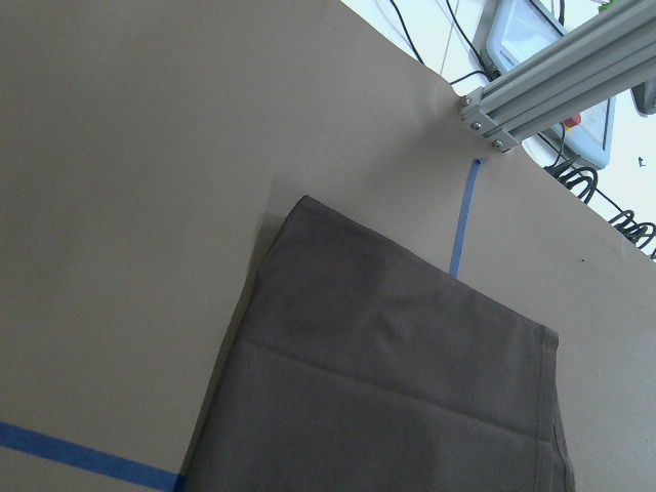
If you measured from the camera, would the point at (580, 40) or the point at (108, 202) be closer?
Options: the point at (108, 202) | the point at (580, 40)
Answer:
the point at (108, 202)
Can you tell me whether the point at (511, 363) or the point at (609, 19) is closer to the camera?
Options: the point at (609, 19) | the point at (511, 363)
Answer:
the point at (609, 19)
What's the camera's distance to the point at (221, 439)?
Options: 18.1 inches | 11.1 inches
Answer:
11.1 inches
